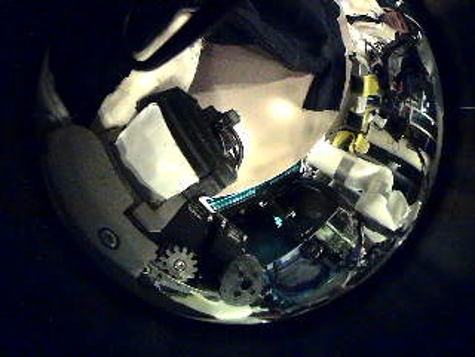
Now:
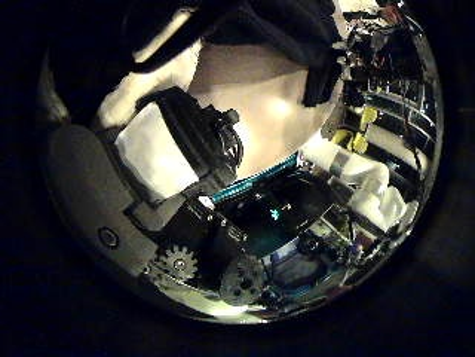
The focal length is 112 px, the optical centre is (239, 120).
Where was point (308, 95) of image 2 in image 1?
[309, 98]
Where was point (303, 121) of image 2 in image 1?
[305, 124]
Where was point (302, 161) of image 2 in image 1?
[306, 167]
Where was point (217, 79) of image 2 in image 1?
[218, 80]
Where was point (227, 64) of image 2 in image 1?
[227, 67]
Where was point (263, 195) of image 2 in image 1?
[267, 203]
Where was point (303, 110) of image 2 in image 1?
[305, 114]
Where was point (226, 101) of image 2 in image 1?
[227, 103]
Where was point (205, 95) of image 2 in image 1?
[206, 97]
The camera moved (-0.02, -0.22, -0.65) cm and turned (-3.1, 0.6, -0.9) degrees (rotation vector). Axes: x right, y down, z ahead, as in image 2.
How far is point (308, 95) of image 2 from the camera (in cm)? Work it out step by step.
Match in image 1: (309, 98)
Lens distortion: too large to triangulate
Depth by eye ≈ 20.0 cm
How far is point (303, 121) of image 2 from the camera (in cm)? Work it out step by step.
Match in image 1: (305, 124)
Lens distortion: too large to triangulate
Depth by eye ≈ 22.9 cm
